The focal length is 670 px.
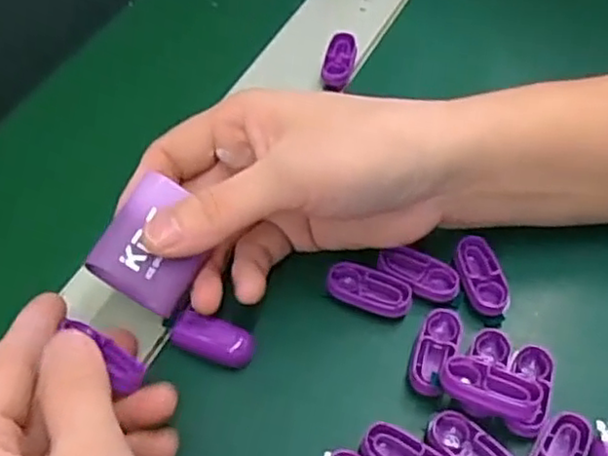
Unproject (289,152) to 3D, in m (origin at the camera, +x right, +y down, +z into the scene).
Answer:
(-0.005, -0.025, 0.225)

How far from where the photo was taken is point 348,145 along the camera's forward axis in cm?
22.9

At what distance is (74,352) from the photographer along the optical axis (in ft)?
0.667

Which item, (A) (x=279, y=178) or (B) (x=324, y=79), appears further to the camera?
(B) (x=324, y=79)

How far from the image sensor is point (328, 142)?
229 mm

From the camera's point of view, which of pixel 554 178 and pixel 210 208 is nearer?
pixel 210 208

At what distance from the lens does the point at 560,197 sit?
25.8 cm

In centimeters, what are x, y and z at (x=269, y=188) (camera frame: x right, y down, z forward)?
(-1.2, -1.3, 22.5)

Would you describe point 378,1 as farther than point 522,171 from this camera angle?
Yes

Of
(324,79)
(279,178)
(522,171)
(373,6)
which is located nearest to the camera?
(279,178)

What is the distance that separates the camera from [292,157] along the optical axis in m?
0.224

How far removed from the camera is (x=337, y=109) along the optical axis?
241 millimetres

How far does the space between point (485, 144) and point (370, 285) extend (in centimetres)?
7.1

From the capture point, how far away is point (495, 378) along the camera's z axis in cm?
23.3

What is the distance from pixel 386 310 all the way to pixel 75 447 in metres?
0.131

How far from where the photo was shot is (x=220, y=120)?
25.4 cm

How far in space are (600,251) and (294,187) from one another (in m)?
0.140

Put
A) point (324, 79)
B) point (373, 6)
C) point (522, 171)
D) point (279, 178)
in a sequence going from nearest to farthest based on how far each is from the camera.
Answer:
point (279, 178), point (522, 171), point (324, 79), point (373, 6)

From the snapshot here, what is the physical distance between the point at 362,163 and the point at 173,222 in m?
0.067

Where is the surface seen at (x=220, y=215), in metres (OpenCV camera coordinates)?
(-0.028, -0.004, 0.228)

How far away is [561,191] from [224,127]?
0.429 ft

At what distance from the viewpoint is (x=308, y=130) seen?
0.764 ft
